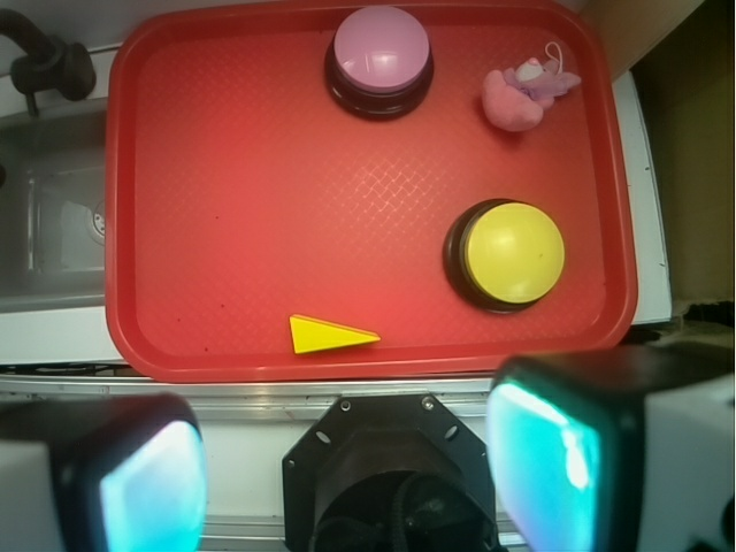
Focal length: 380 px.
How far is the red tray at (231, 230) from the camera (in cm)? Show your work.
Physical span ≈ 42.4 cm
Opposite edges: (107, 195), (625, 182)
Span in the image = sqrt((625 - 107)^2 + (195 - 182)^2) = 518 px
Distance from the camera = focal length * physical span / span in the image = 380 * 42.4 / 518 = 31.1 cm
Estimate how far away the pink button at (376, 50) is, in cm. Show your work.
Physical span ≈ 7.4 cm
Opposite edges: (334, 50), (429, 50)
Span in the image = 429 - 334 = 95 px
Distance from the camera = focal length * physical span / span in the image = 380 * 7.4 / 95 = 29.6 cm
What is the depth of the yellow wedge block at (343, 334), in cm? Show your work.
Physical span ≈ 6.5 cm
Opposite edges: (291, 334), (376, 334)
Span in the image = 376 - 291 = 85 px
Distance from the camera = focal length * physical span / span in the image = 380 * 6.5 / 85 = 29.1 cm
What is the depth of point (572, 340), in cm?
29.9
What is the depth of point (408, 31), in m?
0.285
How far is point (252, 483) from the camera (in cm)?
30.1
